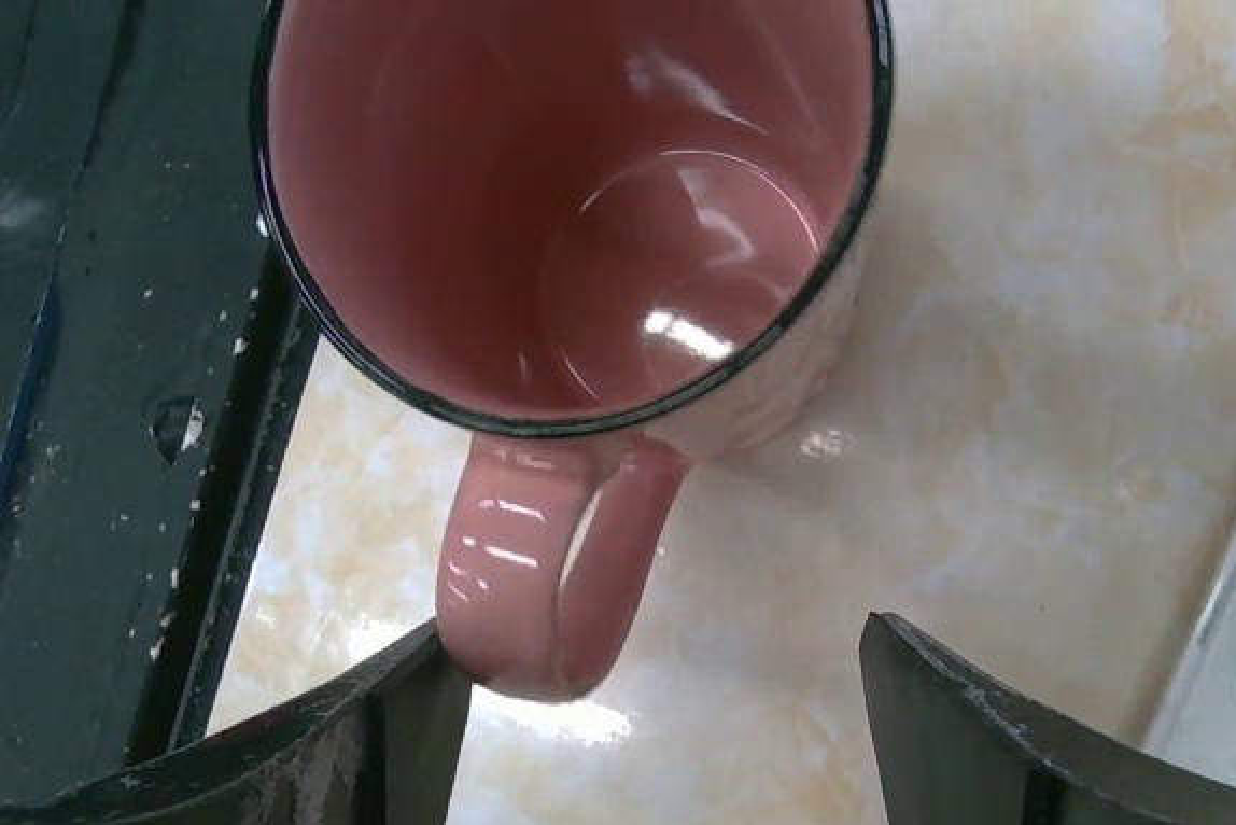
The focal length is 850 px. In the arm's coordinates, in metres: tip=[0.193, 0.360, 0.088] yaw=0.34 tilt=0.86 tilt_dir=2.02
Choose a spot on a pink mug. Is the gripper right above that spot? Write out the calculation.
Pink mug: at (672, 173)
Going straight down, the gripper lands at: (707, 593)
Offset right in the picture ≈ -0.006 m
Offset up in the picture ≈ 0.101 m
Picture right, in the arm's axes = (cos(yaw), sin(yaw)) = (cos(0.34), sin(0.34)) = (0.943, 0.333)
Picture up, in the arm's axes = (-sin(yaw), cos(yaw)) = (-0.333, 0.943)
Move = offset right × picture right + offset up × picture up = -0.006 × (0.943, 0.333) + 0.101 × (-0.333, 0.943) = (-0.039, 0.093) m
Target = tip + move = (0.193, 0.360) + (-0.039, 0.093) = (0.154, 0.453) m
Distance to move = √((-0.039)² + 0.093²) = 0.101 m
Lined up (within 0.02 m)? 0.101 ≥ 0.02, so no
